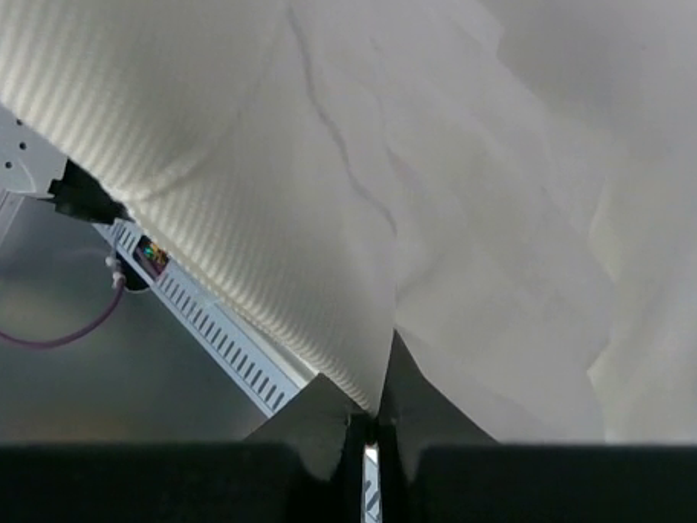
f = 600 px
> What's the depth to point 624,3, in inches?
Around 17 inches.
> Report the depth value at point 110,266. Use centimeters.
Its depth is about 67 centimeters.
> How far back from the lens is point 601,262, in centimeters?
40 centimeters.
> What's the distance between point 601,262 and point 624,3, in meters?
It comes to 0.19 meters.
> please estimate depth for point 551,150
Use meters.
Depth: 0.43 meters.
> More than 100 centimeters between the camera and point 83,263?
no
